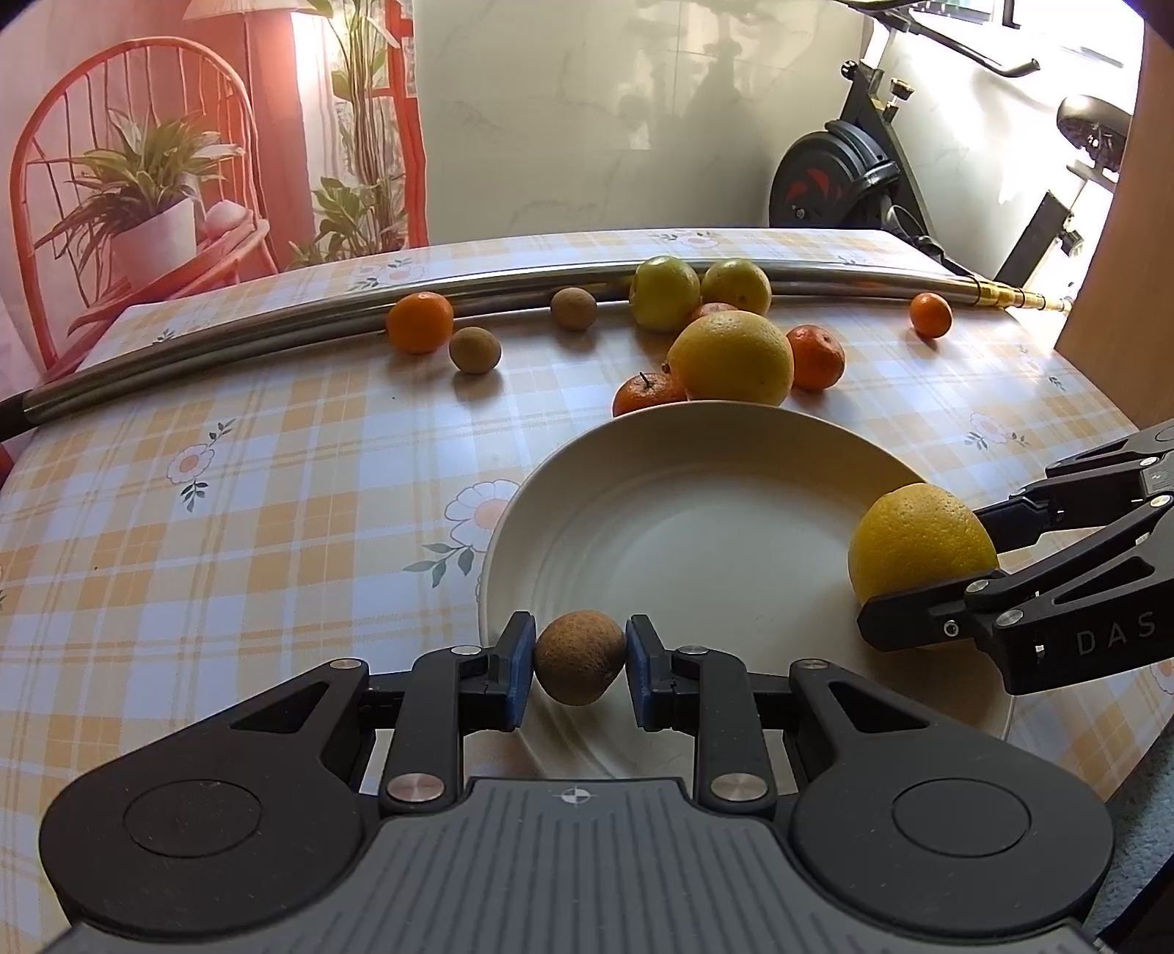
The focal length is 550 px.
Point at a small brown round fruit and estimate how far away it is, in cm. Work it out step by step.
Location: (579, 657)
Endpoints: (549, 697), (606, 614)
Span in pixels = sqrt((606 - 549)^2 + (697 - 614)^2) = 101 px
Physical span ≈ 2.7 cm
Depth = focal length * physical span / span in pixels = 550 * 2.7 / 101 = 14.7 cm
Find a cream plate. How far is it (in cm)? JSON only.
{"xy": [698, 529], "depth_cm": 21.8}
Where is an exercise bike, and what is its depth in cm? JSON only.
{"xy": [880, 169], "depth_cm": 89.6}
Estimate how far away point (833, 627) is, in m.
0.185
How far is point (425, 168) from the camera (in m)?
1.033
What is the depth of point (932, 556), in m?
0.150
